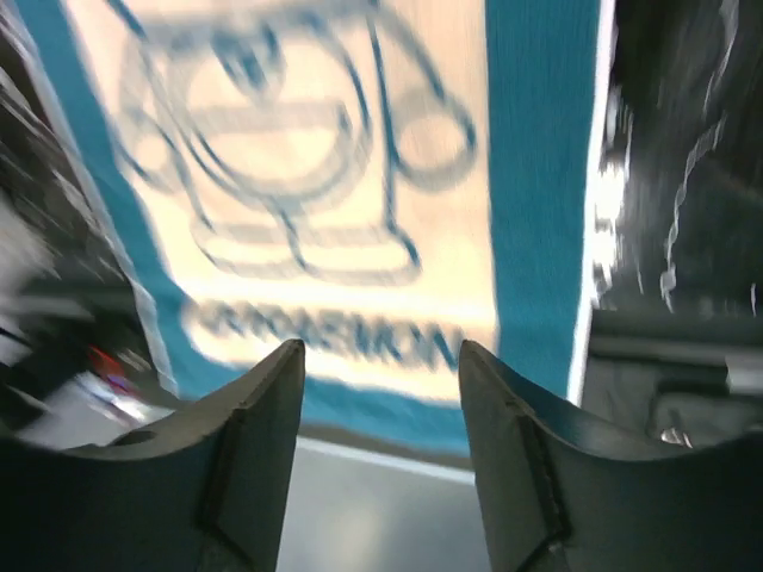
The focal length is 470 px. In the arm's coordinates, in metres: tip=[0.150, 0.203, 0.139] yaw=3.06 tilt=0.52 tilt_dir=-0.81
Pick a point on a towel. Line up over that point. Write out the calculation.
Towel: pixel (351, 178)
Where the gripper would land: (477, 213)
Error right in the image: about -0.076 m
Error up in the image: about 0.011 m
Image right, in the arm's axes = (cos(yaw), sin(yaw)) = (cos(3.06), sin(3.06)) = (-0.997, 0.082)
Image up, in the arm's axes = (-sin(yaw), cos(yaw)) = (-0.082, -0.997)
Move = error right * image right + error up * image up = -0.076 * (-0.997, 0.082) + 0.011 * (-0.082, -0.997) = (0.075, -0.017) m
New position = tip + move = (0.150, 0.203) + (0.075, -0.017) = (0.225, 0.186) m
Distance to move = sqrt(0.075^2 + (-0.017)^2) = 0.077 m
Lined up already (within 0.02 m)? 0.077 >= 0.02, so no
